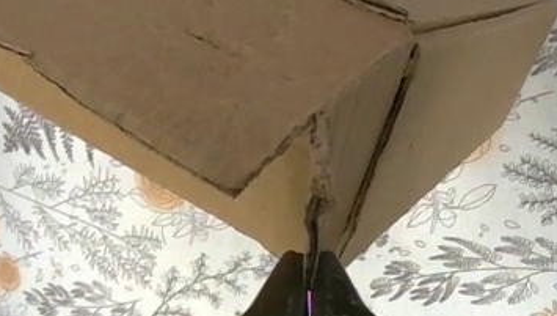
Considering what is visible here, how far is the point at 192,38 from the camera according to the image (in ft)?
0.431

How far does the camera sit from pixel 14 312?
0.515 m

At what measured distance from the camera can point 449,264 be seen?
0.336 meters

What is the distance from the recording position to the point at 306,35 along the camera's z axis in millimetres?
131

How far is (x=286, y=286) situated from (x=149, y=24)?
0.058 metres

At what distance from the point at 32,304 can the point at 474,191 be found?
340mm

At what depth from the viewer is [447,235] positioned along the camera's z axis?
333 millimetres

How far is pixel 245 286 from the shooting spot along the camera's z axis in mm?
402

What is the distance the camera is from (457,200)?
1.073 ft

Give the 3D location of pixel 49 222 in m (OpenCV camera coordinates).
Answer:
(-0.157, 0.045, 0.474)

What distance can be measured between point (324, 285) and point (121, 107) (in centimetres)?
4.7

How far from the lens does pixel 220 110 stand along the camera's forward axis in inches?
4.65

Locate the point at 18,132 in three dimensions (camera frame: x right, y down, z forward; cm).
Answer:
(-17.6, -1.7, 47.2)

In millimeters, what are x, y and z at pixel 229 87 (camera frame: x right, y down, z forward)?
(-8, -12, 122)

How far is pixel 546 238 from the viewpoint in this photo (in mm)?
309
